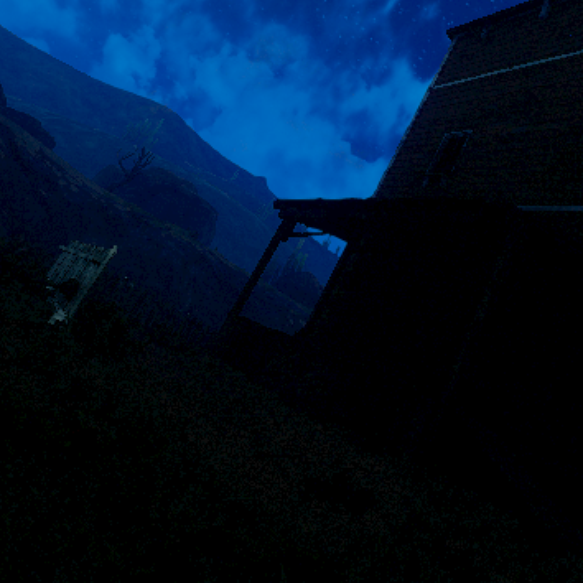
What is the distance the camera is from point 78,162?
62.5 m

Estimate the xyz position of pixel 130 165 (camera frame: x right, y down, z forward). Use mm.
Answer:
(-19377, -15674, 63885)

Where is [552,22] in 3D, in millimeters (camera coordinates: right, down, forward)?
(6221, -6400, 11287)

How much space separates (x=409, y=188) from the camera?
1242cm

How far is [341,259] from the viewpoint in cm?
1306

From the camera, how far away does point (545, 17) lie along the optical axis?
11.5 meters

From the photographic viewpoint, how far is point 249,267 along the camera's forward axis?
2439 inches

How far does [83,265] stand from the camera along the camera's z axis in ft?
25.3

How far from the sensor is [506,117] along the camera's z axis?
10967 mm

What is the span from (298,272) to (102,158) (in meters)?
35.5

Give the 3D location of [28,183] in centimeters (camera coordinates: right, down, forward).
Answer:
(-1300, -556, 2667)

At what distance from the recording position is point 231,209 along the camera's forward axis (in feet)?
216

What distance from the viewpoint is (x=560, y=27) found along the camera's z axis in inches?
433
